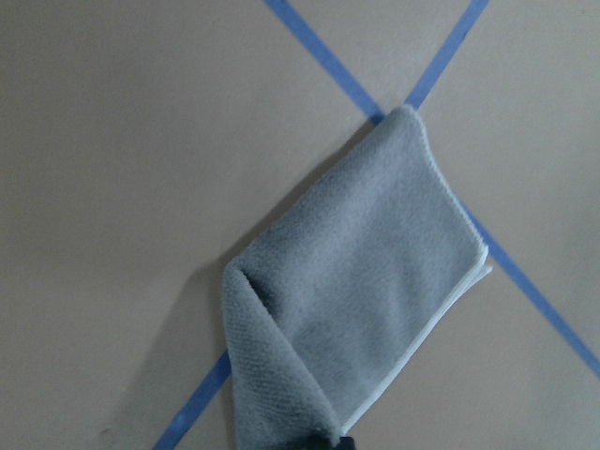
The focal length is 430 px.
Prompt: Compared to the spot at pixel (x=8, y=349), how much farther from the lens is the spot at pixel (x=224, y=30)? Round it.
Response: 1 in.

Prompt: What distance is the spot at pixel (x=54, y=362) from the camera at? Round it.
Response: 7 in.

Prompt: How far from the camera would you say the spot at pixel (x=464, y=397) is? Round it.
Response: 11 in.

Prompt: which is deeper the spot at pixel (x=473, y=378) or the spot at pixel (x=353, y=333)
Response: The spot at pixel (x=473, y=378).

Prompt: Between the spot at pixel (x=8, y=349) and the spot at pixel (x=353, y=333), what's the distance? Round it.
Response: 6 in.

Prompt: Quick check: how far is the spot at pixel (x=54, y=362) from the spot at pixel (x=224, y=30)? Round it.
Response: 7 in.

Prompt: So how far is the spot at pixel (x=469, y=90) from the spot at pixel (x=473, y=378)? Round it.
Response: 7 in.

